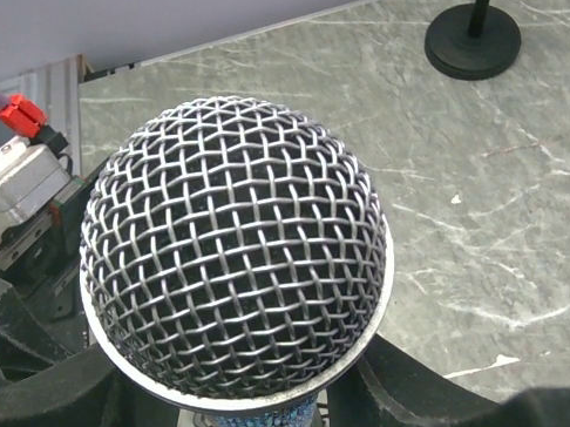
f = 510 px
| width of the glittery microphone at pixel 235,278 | 2.1 in |
